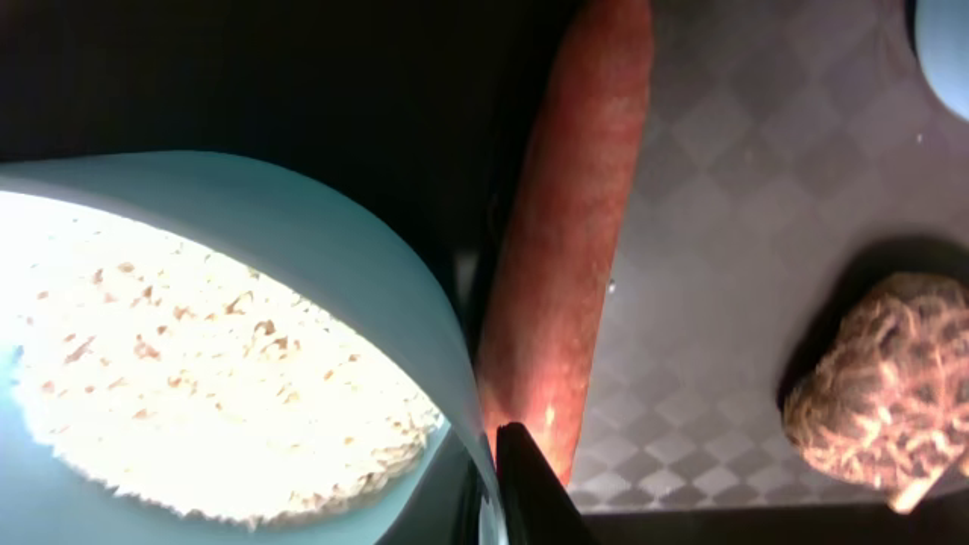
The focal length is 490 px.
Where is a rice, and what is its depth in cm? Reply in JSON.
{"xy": [203, 392], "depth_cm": 10.8}
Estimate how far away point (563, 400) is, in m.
0.099
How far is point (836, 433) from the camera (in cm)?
11.3
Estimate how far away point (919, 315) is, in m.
0.100
